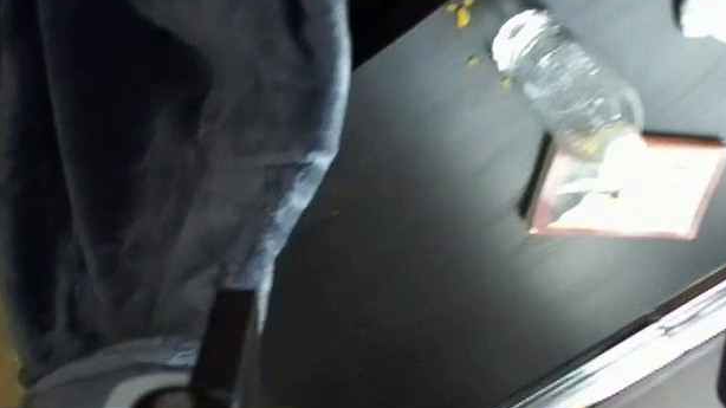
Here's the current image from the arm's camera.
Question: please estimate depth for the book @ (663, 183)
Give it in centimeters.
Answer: 84.8 cm

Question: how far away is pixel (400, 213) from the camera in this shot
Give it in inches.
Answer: 32.0 in

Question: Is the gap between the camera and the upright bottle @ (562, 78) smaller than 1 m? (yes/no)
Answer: yes

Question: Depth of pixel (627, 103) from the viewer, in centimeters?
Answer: 76.7 cm

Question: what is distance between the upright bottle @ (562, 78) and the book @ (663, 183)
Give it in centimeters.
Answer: 18.3 cm

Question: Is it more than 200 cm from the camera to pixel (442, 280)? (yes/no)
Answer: no

